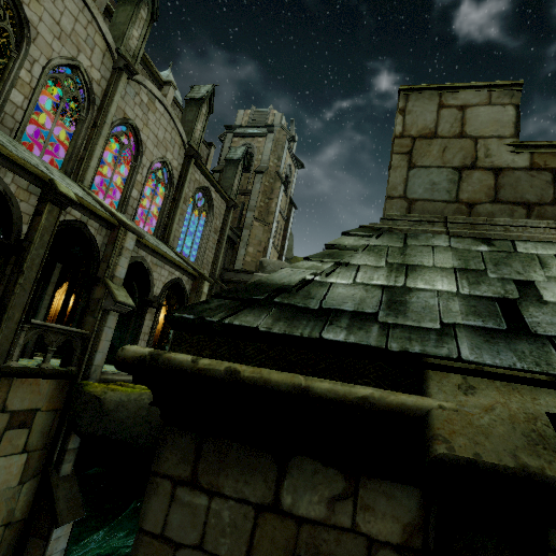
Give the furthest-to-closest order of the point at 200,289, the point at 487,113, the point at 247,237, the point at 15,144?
the point at 247,237 → the point at 200,289 → the point at 15,144 → the point at 487,113

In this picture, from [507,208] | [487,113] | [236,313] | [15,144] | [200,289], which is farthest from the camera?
[200,289]

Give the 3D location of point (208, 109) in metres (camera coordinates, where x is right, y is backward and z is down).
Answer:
(-4.46, -23.38, -10.92)

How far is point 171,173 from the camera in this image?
20.8 m

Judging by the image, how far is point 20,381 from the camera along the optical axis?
10.2 meters

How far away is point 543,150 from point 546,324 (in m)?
2.44

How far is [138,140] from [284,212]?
17.9m

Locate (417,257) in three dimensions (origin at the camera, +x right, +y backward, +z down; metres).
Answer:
(1.22, -2.94, -0.17)

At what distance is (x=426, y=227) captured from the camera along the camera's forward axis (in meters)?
3.34

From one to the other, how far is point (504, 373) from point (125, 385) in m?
13.3

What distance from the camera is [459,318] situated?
219 cm

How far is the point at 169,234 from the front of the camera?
20376 millimetres

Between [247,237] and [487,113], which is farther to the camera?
[247,237]

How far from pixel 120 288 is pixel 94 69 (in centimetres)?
967

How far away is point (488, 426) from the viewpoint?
1.48 m

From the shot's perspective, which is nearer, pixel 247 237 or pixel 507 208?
pixel 507 208

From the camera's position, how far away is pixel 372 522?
1742 mm

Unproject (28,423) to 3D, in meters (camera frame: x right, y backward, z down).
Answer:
(-7.35, -10.47, 4.33)

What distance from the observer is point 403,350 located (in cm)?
196

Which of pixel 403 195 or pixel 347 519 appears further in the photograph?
pixel 403 195

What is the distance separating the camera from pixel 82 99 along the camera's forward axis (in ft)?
50.5

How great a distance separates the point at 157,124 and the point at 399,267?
19787mm

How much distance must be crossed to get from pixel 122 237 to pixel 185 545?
12.7 m
